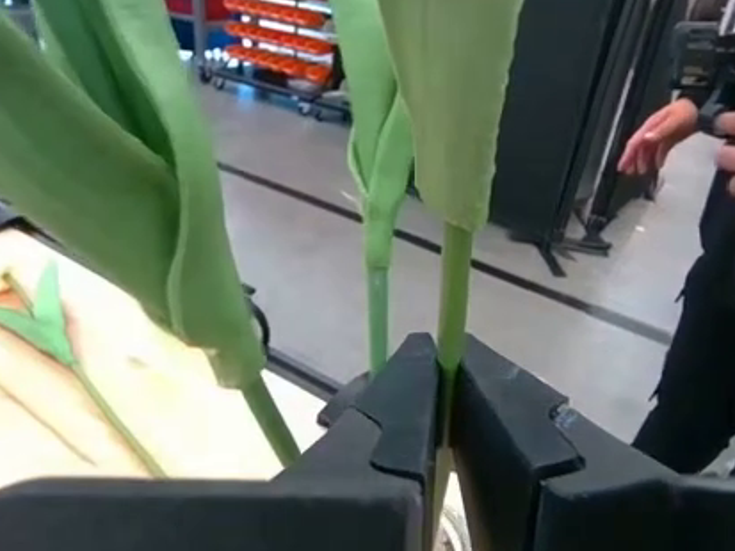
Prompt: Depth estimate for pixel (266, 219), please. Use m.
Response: That's 2.51 metres.

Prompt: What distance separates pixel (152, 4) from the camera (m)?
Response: 0.07 metres or so.

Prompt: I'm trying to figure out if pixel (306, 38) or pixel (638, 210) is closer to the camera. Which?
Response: Pixel (638, 210) is in front.

